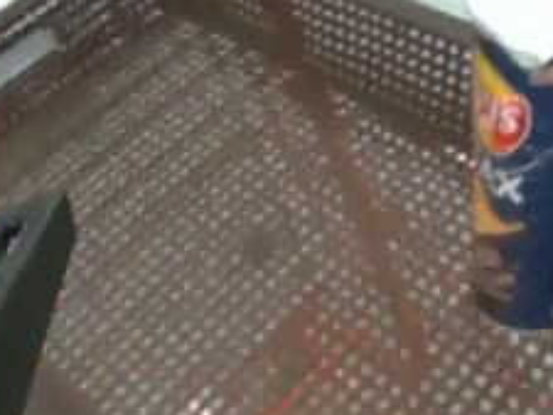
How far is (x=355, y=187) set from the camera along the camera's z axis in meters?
0.530

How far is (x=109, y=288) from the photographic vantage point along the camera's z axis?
51.8 cm

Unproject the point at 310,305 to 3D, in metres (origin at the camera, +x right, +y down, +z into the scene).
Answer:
(0.021, 0.060, 0.484)

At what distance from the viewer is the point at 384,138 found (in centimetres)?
54.8

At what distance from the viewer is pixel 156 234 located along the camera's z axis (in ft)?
1.760

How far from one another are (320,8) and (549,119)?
0.922 feet

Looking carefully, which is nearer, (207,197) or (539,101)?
(539,101)

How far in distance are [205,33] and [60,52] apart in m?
0.110

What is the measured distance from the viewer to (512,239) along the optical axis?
37.2 centimetres

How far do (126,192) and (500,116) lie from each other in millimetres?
309

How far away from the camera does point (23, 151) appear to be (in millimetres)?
599

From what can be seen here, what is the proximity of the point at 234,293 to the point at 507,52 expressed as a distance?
257 mm

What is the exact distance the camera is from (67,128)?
1.984ft

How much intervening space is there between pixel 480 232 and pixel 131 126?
11.76 inches

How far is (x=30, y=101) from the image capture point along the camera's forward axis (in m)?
0.618

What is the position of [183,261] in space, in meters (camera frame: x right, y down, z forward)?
(-0.059, 0.035, 0.520)

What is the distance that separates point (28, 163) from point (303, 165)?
201 mm

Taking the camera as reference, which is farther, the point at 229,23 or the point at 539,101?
the point at 229,23

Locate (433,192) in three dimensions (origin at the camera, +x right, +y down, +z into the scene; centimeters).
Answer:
(10.2, -0.9, 51.6)

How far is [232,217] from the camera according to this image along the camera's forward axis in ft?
1.752
